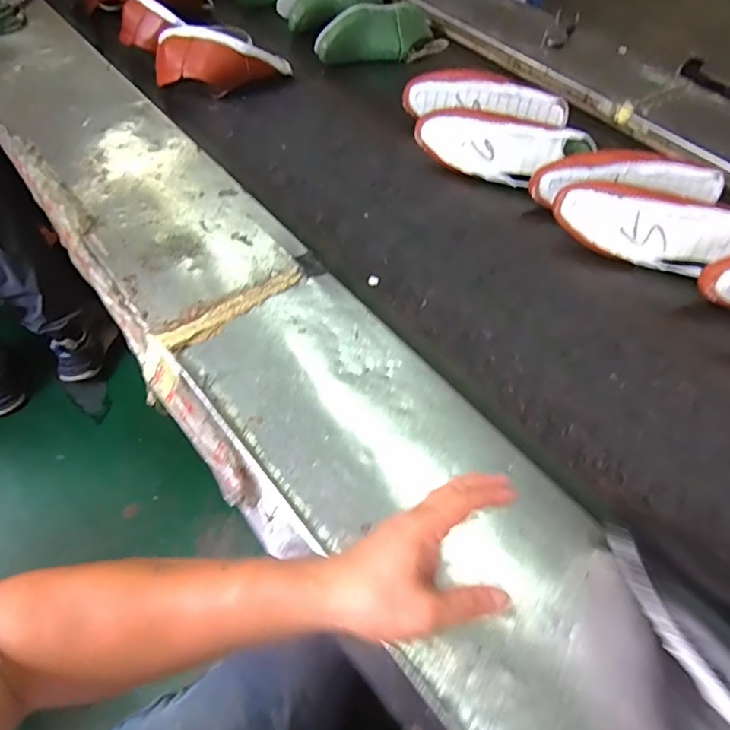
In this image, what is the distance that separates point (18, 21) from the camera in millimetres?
1060

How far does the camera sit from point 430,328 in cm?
69.3

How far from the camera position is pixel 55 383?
1.332 m

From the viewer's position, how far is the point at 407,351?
2.026 feet

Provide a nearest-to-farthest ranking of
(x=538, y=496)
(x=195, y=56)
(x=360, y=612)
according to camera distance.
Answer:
1. (x=360, y=612)
2. (x=538, y=496)
3. (x=195, y=56)

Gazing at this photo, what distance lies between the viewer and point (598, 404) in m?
0.641

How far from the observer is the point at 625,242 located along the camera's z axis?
78.2 cm

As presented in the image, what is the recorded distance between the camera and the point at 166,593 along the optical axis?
0.328 meters

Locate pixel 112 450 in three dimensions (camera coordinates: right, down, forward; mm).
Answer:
(-625, 212, 1289)

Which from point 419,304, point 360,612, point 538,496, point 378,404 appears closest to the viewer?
point 360,612

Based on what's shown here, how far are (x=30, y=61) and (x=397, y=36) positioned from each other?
704mm

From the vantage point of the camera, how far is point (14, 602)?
0.306 m

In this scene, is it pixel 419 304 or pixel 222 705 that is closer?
pixel 222 705

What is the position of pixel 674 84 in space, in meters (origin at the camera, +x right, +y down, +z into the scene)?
(0.595, -0.540, 1.095)

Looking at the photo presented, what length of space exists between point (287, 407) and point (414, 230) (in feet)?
1.249

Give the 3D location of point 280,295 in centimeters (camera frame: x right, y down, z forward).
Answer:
(-10.4, -8.5, 65.9)

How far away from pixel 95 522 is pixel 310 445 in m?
0.825

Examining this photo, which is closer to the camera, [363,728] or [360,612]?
[360,612]

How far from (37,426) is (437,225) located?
3.566ft

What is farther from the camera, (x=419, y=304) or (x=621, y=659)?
(x=419, y=304)

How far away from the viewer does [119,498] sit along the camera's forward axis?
1147mm

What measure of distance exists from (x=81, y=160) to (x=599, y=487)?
83.6cm

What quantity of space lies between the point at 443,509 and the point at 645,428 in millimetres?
387
